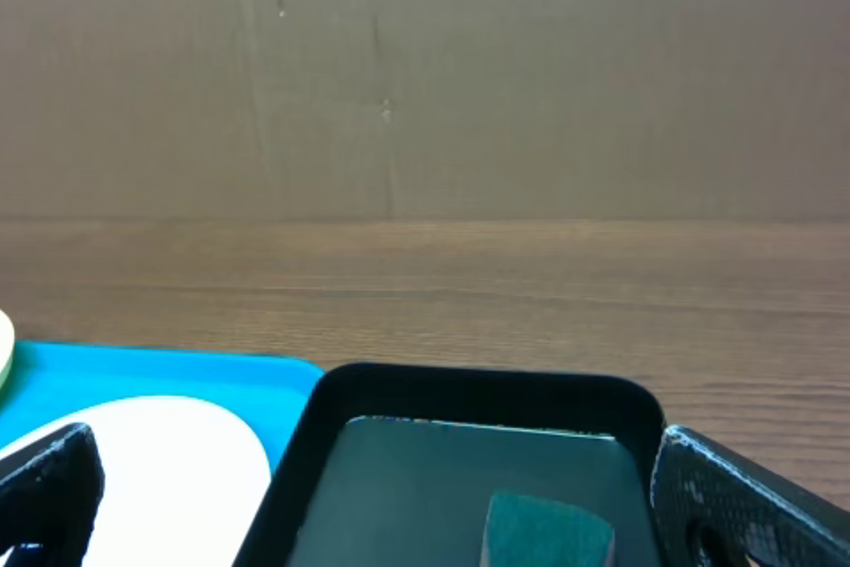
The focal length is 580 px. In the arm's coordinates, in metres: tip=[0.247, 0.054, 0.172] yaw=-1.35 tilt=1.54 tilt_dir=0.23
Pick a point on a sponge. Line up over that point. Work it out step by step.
Sponge: at (544, 532)
Spot straight below the gripper: below the image
Offset right in the image ≈ 0.057 m
Offset up in the image ≈ 0.100 m
Image right, in the arm's axes = (cos(yaw), sin(yaw)) = (cos(-1.35), sin(-1.35)) = (0.219, -0.976)
Image up, in the arm's axes = (-sin(yaw), cos(yaw)) = (0.976, 0.219)
Move = offset right * image right + offset up * image up = 0.057 * (0.219, -0.976) + 0.100 * (0.976, 0.219) = (0.110, -0.034) m
New position = tip + move = (0.247, 0.054) + (0.110, -0.034) = (0.357, 0.020) m
Distance to move = sqrt(0.110^2 + (-0.034)^2) = 0.115 m
Lined up to begin with (within 0.02 m)? 0.115 >= 0.02, so no
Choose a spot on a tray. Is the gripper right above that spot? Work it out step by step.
Tray: at (68, 377)
Spot straight below the gripper: below the image
Offset right in the image ≈ -0.256 m
Offset up in the image ≈ 0.276 m
Image right, in the arm's axes = (cos(yaw), sin(yaw)) = (cos(-1.35), sin(-1.35)) = (0.219, -0.976)
Image up, in the arm's axes = (-sin(yaw), cos(yaw)) = (0.976, 0.219)
Move = offset right * image right + offset up * image up = -0.256 * (0.219, -0.976) + 0.276 * (0.976, 0.219) = (0.213, 0.310) m
New position = tip + move = (0.247, 0.054) + (0.213, 0.310) = (0.460, 0.364) m
Distance to move = sqrt(0.213^2 + 0.310^2) = 0.376 m
Lined up (within 0.02 m)? 0.376 >= 0.02, so no
